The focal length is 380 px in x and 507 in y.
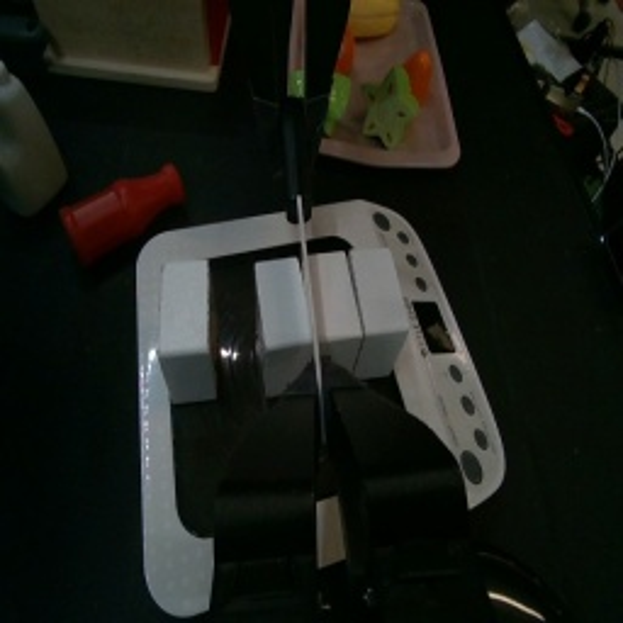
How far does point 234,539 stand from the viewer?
6.9cm

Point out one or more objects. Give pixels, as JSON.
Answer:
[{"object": "white cutting board", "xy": [183, 524]}, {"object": "sushi roll", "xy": [273, 329]}, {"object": "red toy", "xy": [122, 215]}]
